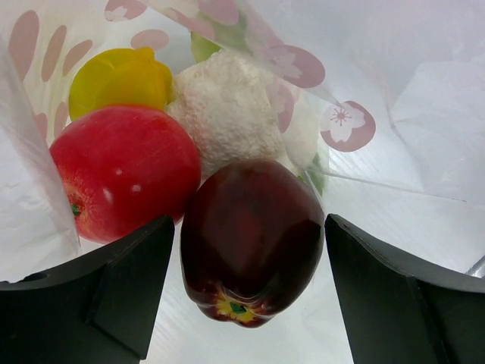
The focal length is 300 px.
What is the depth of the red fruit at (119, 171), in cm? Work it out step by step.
Actual span ≈ 6.5 cm
Opposite edges: (65, 189), (195, 146)
Span in the image = √((195 − 65)² + (189 − 146)²) = 137 px
Distance = focal length × actual span / span in the image = 300 × 6.5 / 137 = 14.2 cm
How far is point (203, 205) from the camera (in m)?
0.139
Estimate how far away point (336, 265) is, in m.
0.128
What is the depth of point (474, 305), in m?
0.050
